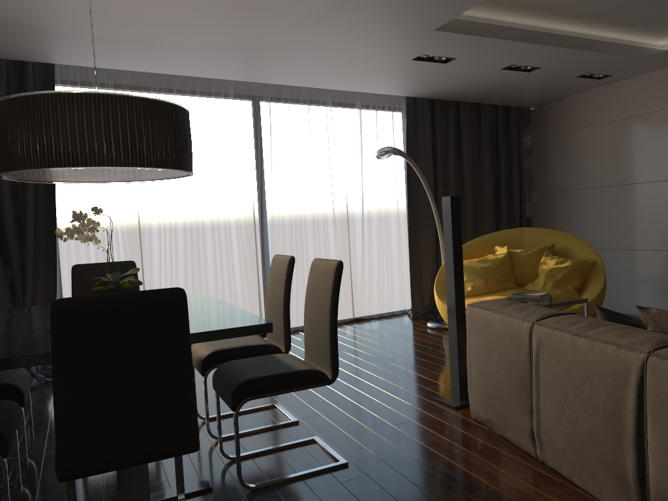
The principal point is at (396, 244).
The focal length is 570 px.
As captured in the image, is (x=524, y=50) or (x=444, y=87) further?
(x=444, y=87)

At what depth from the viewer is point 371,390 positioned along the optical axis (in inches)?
153

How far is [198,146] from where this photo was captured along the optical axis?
561 cm

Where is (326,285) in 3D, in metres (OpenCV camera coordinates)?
(-0.34, 0.19, 2.75)

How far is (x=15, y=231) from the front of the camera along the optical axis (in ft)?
15.1

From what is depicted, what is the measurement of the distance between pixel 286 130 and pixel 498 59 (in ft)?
7.63

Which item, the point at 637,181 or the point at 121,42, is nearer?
the point at 121,42

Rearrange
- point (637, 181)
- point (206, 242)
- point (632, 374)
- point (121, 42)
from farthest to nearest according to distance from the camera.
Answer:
point (637, 181)
point (206, 242)
point (121, 42)
point (632, 374)

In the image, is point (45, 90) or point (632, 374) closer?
point (632, 374)

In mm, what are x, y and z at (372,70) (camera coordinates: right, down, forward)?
(-224, -1573, 5188)

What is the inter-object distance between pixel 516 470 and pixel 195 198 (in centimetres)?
414

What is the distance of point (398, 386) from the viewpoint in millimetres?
3944

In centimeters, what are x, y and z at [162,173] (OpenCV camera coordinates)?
(-112, -34, 273)

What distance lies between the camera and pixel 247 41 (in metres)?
4.19

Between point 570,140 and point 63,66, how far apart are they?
17.3 feet

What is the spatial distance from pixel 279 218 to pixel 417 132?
1896 millimetres

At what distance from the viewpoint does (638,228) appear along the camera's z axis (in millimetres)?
6031

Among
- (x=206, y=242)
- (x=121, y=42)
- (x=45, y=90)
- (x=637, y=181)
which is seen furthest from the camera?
(x=637, y=181)

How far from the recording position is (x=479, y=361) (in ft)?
9.88

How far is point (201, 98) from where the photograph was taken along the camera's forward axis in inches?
218

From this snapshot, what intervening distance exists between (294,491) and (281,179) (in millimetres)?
4109

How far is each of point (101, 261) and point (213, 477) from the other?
3178mm

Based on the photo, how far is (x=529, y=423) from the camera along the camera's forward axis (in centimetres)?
260
